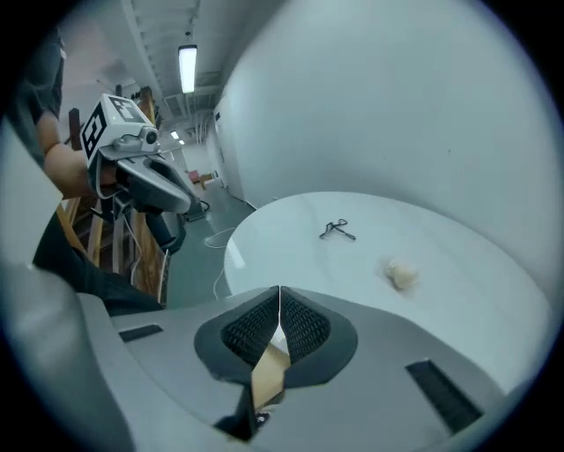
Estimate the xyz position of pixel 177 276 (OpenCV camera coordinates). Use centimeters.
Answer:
(-108.8, 54.0, 111.2)

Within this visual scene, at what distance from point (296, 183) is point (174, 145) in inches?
193.49

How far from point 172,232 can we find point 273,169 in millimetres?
1480

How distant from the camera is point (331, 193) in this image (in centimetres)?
52.6

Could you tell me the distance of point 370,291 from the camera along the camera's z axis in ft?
0.580

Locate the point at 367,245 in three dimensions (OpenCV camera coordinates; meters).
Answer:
(0.187, 0.047, 0.261)

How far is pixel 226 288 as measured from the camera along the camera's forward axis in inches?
40.69

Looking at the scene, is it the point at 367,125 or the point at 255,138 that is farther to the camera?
the point at 255,138

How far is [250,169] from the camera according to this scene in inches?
68.33

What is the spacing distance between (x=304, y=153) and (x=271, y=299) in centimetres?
93.3

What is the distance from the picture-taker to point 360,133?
19.02 inches

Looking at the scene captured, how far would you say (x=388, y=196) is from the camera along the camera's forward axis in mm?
490

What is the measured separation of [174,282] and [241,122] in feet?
6.651

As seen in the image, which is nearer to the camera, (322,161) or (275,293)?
(275,293)

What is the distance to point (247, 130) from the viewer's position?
140.9cm

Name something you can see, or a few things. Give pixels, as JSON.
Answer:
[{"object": "black wire clip", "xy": [334, 226]}]

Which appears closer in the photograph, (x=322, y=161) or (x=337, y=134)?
(x=337, y=134)

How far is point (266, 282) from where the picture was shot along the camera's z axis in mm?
217
